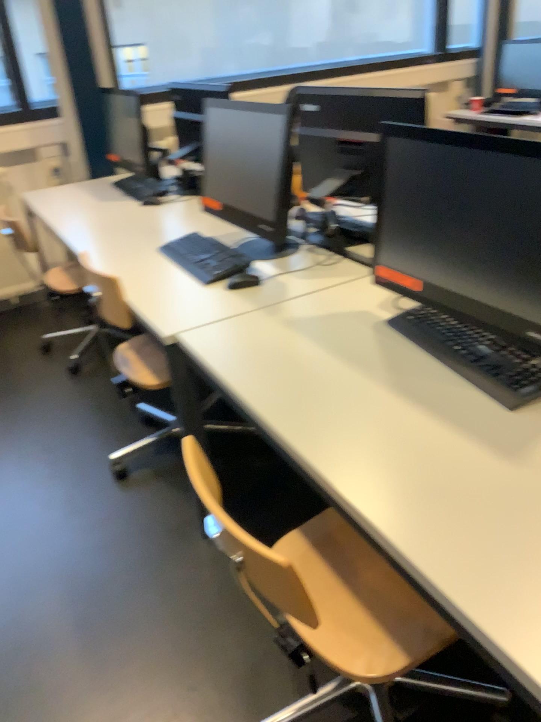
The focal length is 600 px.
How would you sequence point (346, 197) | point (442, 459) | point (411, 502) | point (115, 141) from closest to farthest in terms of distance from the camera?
point (411, 502) → point (442, 459) → point (346, 197) → point (115, 141)

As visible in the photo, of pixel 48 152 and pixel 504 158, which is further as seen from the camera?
pixel 48 152

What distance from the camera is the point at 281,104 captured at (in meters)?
1.80

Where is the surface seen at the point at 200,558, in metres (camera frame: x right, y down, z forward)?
(-0.21, 0.62, 1.83)

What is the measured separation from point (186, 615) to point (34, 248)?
8.91 ft

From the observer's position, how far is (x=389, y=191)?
1447mm

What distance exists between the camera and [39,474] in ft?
7.48

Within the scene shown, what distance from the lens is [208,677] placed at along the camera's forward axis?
1.50 m

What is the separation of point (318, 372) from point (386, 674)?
602mm

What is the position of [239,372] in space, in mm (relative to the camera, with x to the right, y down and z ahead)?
(-68, 44, 1375)

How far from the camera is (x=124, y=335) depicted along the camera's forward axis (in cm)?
323

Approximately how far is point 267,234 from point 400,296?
1.86 feet

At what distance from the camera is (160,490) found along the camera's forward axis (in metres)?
2.15

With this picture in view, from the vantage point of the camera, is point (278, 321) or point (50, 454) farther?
point (50, 454)

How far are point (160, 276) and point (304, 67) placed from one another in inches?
121

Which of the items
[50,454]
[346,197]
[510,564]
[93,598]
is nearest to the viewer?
[510,564]

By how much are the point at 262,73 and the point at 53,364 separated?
99.8 inches

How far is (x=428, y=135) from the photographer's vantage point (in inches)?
51.8

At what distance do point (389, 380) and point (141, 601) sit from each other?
3.27ft

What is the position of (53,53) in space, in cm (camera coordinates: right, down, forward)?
(-114, -158, 318)

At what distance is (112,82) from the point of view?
335 cm

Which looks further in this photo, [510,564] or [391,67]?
[391,67]

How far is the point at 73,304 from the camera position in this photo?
3.79 m
